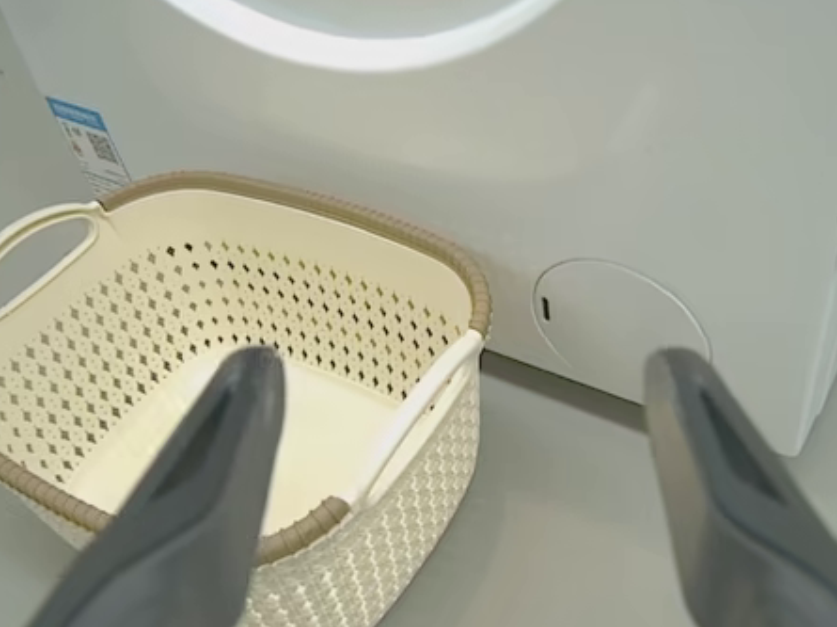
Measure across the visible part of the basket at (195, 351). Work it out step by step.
Real size: about 30.3 cm
Opposite edges: (1, 231), (455, 513)
Apparent size = sqrt((455 - 1)^2 + (513 - 231)^2) = 534 px
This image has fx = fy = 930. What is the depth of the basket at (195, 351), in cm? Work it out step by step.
Distance from the camera = focal length * real size / apparent size = 930 * 30.3 / 534 = 52.8 cm
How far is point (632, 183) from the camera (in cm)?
46.2
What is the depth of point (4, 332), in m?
0.531
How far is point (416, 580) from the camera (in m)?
0.538
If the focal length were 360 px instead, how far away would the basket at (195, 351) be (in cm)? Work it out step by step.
Distance from the camera = focal length * real size / apparent size = 360 * 30.3 / 534 = 20.4 cm
